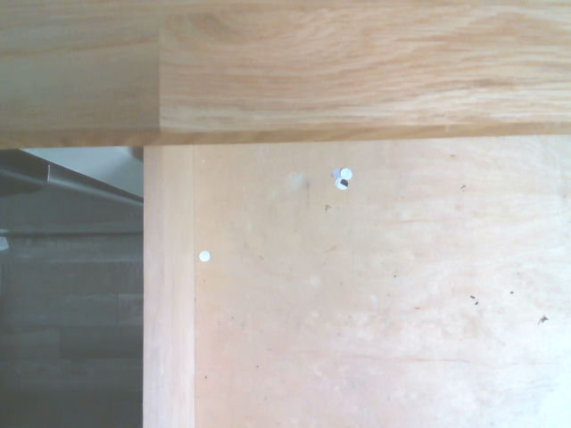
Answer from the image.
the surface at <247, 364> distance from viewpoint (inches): 15.7
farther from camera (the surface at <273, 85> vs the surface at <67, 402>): surface at <67, 402>
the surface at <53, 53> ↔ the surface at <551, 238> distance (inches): 13.7
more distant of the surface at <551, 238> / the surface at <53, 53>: surface at <551, 238>
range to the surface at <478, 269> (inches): 15.7
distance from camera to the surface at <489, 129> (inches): 8.4
